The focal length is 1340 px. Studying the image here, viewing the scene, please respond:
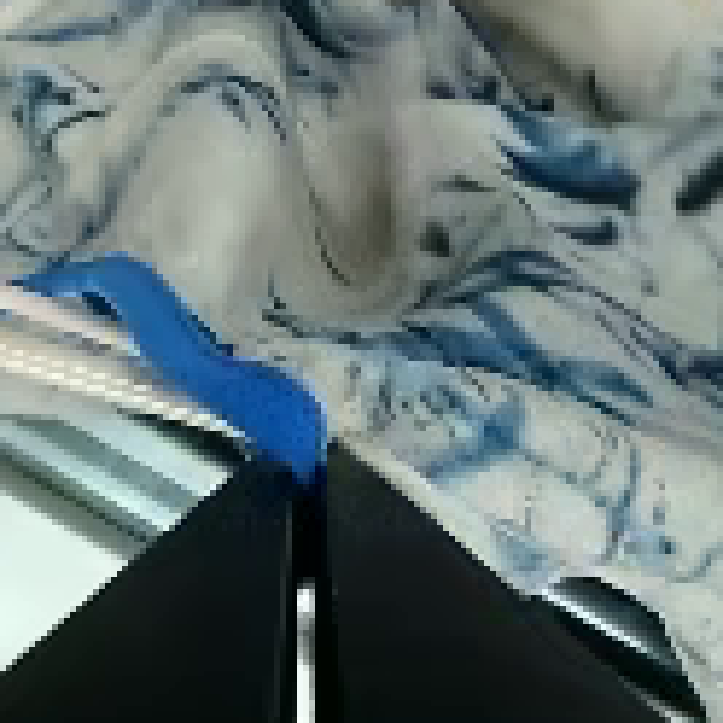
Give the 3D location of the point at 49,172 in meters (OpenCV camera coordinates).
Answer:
(-0.095, -0.058, 0.402)

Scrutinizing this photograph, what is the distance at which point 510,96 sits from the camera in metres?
0.397

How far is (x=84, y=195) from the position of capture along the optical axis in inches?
15.56

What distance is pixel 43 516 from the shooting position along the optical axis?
0.482 metres

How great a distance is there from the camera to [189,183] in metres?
0.378

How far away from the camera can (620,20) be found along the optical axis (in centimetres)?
38.0

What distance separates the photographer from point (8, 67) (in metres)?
0.403

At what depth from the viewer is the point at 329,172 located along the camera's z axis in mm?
405

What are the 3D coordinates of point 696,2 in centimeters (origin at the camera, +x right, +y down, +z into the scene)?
(9.4, -10.1, 37.9)

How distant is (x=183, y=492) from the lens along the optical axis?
1.551 ft

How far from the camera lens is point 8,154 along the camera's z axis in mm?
409
